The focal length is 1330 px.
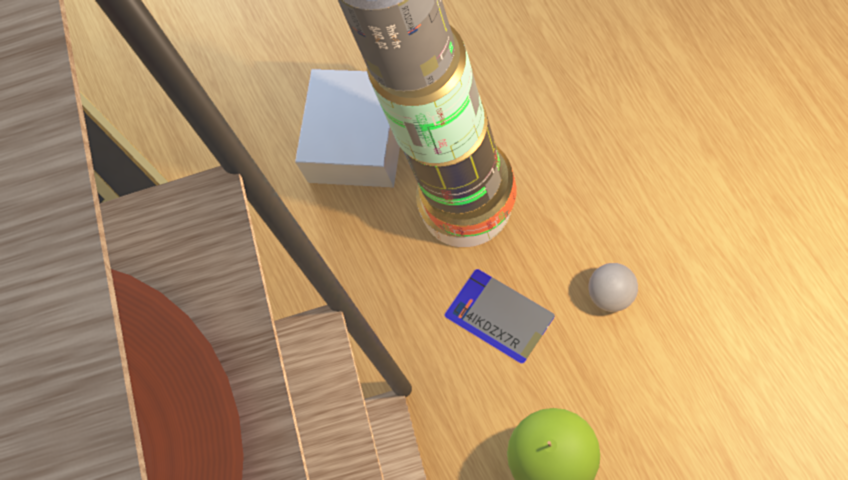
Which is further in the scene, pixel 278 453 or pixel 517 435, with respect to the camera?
pixel 517 435

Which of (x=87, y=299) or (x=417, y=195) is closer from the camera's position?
(x=87, y=299)

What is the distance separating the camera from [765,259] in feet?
3.82

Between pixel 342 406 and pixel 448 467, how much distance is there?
0.828 feet

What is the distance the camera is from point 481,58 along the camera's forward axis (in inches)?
50.58

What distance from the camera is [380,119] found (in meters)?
1.22

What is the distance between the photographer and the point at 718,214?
1.19 meters

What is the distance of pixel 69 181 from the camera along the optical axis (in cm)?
45.3

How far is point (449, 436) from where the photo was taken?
1.16m

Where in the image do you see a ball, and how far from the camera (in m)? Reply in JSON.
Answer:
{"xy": [613, 287], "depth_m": 1.136}

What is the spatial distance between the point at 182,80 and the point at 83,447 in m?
0.25

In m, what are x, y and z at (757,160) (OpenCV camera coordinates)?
(0.301, -0.072, 1.199)

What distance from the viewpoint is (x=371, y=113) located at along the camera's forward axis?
4.028 ft

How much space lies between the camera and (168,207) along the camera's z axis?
0.72m

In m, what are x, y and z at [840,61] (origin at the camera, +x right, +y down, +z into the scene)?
(0.382, -0.164, 1.220)

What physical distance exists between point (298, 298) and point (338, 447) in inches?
13.13

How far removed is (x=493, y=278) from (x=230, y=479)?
1.911 ft
